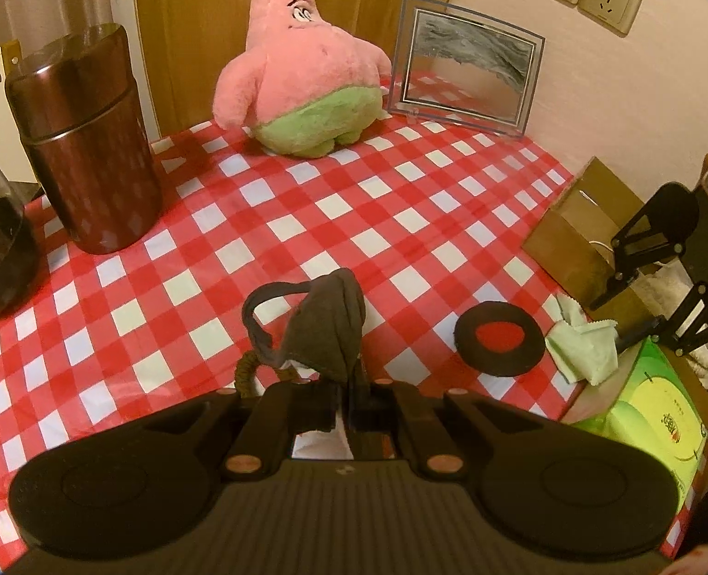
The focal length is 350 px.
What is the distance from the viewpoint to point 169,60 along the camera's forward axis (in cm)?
28.8

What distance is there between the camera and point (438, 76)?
1.305 feet

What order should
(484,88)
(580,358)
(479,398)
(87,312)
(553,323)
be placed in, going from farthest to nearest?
1. (484,88)
2. (553,323)
3. (580,358)
4. (87,312)
5. (479,398)

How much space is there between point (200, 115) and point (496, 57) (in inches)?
16.31

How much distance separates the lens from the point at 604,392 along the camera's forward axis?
0.683 feet

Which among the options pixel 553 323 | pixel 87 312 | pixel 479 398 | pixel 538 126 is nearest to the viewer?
pixel 479 398

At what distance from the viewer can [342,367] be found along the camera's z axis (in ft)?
0.41

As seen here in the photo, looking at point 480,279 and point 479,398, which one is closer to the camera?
point 479,398

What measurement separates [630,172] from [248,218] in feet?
1.73

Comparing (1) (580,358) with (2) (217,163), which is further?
(2) (217,163)

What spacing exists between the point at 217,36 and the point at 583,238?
452mm

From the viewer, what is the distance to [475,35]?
35.4 centimetres

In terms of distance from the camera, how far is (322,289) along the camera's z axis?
154 mm

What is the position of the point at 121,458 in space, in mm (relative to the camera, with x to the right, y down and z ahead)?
(-47, 35, 51)

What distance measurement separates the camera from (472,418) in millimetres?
76

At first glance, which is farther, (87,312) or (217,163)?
(217,163)

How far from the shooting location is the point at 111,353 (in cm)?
22.2

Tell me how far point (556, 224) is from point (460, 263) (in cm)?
10.6

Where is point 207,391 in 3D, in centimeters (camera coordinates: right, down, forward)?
(-10.6, 7.6, 22.5)

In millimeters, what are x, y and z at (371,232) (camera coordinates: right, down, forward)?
(16, -52, 321)

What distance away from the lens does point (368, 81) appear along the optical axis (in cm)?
31.9

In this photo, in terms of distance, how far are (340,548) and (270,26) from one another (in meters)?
0.39
